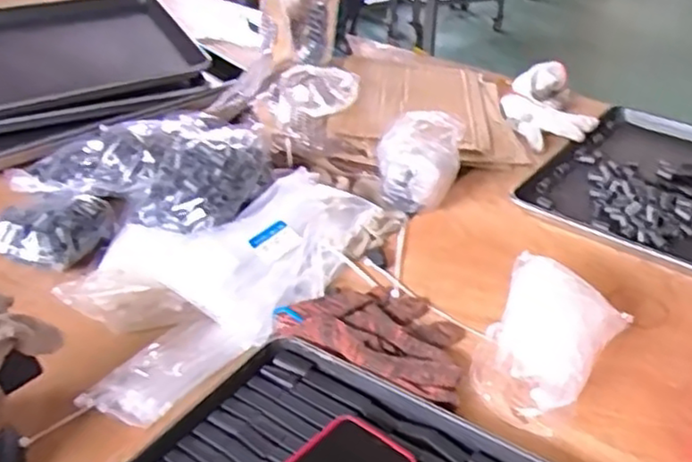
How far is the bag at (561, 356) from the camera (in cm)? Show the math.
Endpoints: (582, 278), (491, 410)
True size ≈ 14.7 cm
Size in the image = sqrt((582 - 491)^2 + (410 - 278)^2) = 160 px
Focal length ≈ 690 px
Distance from the camera = focal length * true size / size in the image = 690 * 14.7 / 160 = 63.4 cm
